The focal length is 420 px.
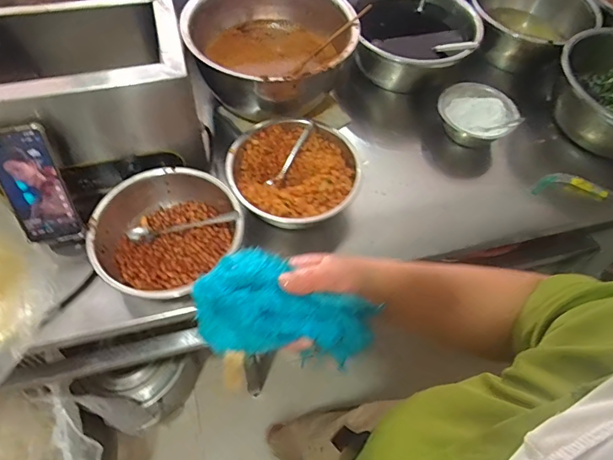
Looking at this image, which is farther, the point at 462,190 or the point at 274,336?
the point at 462,190

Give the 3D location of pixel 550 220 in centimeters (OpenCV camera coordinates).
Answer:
(50.2, -1.9, 88.3)

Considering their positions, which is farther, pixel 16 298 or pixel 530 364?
pixel 16 298

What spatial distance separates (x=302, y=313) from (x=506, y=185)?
0.70 m

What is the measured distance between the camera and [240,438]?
1.26m

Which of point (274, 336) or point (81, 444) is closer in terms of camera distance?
point (274, 336)

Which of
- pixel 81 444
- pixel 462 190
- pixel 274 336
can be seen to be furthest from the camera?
pixel 462 190

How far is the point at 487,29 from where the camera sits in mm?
866

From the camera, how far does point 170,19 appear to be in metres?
0.61

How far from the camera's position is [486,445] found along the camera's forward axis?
0.24m

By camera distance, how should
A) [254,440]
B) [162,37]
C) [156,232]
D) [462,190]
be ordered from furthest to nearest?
[254,440]
[462,190]
[156,232]
[162,37]

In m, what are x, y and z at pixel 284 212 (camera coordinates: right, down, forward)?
(-0.033, -0.026, 0.645)

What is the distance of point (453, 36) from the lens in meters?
0.90

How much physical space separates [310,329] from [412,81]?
66.8 centimetres

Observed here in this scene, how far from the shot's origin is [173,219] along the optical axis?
2.271 feet

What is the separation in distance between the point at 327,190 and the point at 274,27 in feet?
1.39

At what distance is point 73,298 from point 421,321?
501 mm

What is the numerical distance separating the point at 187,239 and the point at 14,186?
24.1cm

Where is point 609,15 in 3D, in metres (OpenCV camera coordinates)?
(0.586, -0.415, 0.830)

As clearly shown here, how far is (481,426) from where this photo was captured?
25.0 cm

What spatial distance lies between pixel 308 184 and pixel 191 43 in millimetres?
314

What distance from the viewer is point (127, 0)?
644 millimetres

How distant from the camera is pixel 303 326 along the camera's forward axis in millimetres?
347
